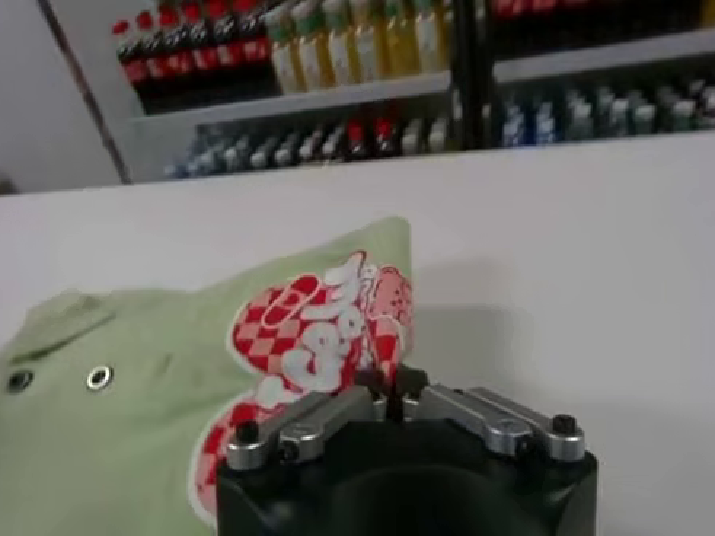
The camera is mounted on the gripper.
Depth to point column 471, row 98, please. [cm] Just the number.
106.5
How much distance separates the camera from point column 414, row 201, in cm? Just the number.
43.3
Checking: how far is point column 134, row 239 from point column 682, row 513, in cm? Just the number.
48.1
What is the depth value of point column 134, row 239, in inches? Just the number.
19.2
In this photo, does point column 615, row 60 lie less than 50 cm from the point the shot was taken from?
no
